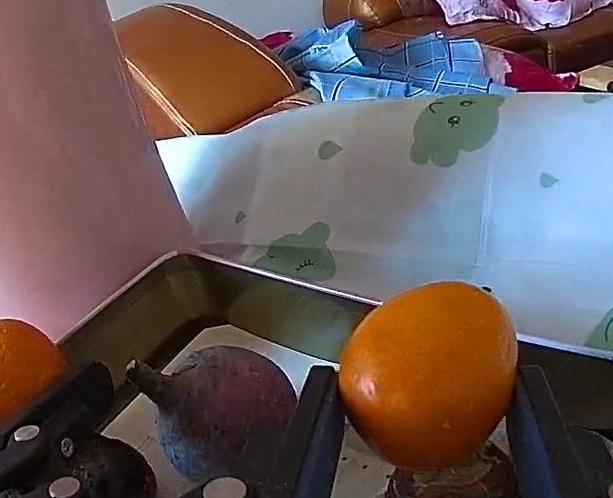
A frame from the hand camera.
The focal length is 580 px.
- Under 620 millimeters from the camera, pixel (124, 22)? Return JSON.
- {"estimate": false}
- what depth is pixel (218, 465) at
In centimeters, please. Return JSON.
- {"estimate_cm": 17}
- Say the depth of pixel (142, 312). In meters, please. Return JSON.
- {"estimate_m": 0.25}
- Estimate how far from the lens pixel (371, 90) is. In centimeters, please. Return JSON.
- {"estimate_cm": 108}
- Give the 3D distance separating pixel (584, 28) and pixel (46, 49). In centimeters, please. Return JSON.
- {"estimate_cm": 244}
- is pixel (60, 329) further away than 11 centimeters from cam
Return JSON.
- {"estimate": true}
